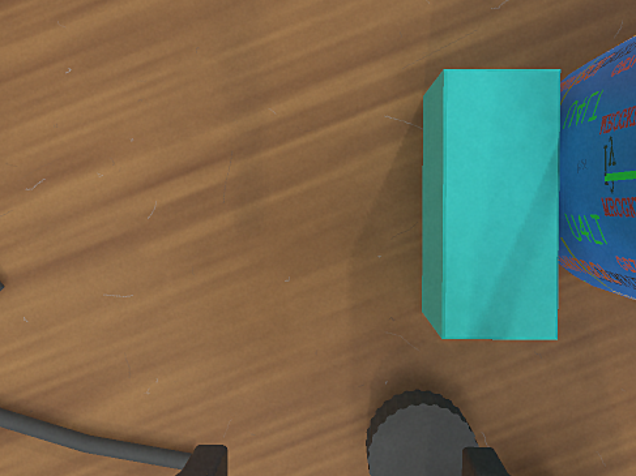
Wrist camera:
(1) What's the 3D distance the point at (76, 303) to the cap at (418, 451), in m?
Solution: 0.113
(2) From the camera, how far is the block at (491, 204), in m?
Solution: 0.152
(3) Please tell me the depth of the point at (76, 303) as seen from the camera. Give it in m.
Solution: 0.199
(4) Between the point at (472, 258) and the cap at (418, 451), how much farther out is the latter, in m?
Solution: 0.030
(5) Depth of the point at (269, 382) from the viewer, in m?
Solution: 0.198
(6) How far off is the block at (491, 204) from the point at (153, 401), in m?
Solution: 0.120
